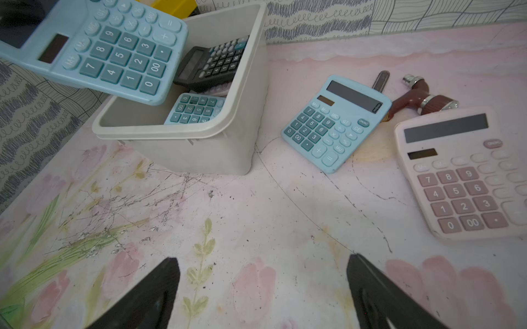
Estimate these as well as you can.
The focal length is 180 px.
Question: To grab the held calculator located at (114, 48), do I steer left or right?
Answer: left

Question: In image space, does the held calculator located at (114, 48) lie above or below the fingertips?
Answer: above

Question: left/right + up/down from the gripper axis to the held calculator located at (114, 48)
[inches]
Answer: left: 6.3 in and up: 3.9 in

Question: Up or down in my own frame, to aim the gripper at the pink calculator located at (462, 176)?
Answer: down

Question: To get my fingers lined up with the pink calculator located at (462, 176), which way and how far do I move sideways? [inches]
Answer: right: 9.6 in

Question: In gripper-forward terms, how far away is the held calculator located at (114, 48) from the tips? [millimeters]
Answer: 162 mm

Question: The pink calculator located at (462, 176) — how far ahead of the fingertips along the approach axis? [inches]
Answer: 5.2 in

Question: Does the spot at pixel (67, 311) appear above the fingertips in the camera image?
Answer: no

